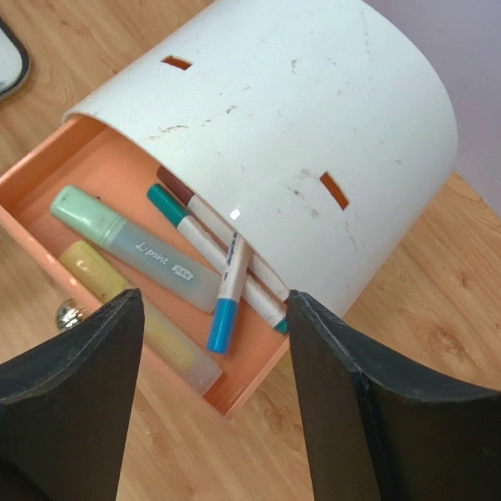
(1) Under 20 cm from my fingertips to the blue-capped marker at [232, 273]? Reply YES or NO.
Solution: YES
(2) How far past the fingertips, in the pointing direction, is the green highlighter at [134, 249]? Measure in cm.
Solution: 8.6 cm
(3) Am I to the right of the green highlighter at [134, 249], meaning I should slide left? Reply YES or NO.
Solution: YES
